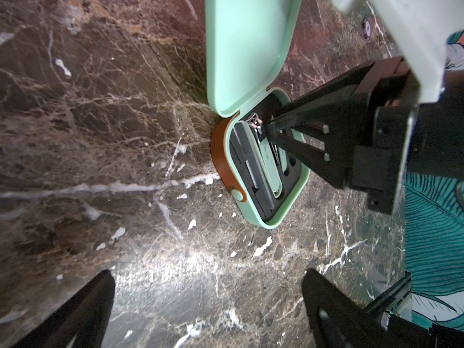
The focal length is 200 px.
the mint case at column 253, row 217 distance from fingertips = 3 in.
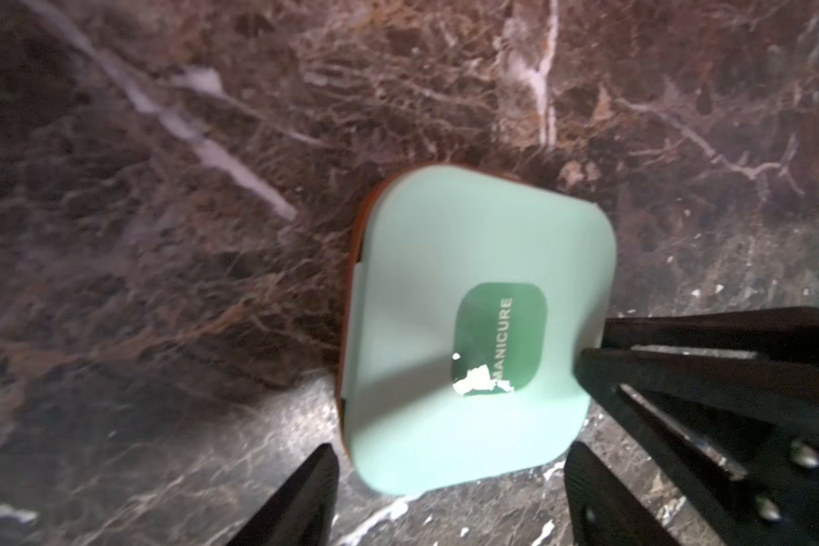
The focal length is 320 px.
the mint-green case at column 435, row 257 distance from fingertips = 2 in.
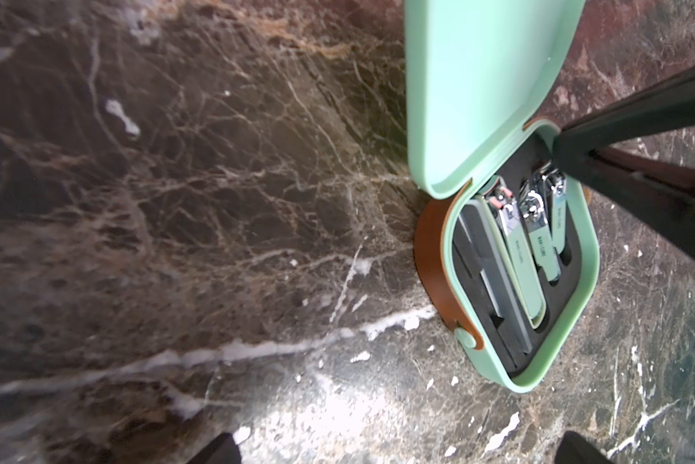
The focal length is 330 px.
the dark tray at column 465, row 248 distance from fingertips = 3 in.
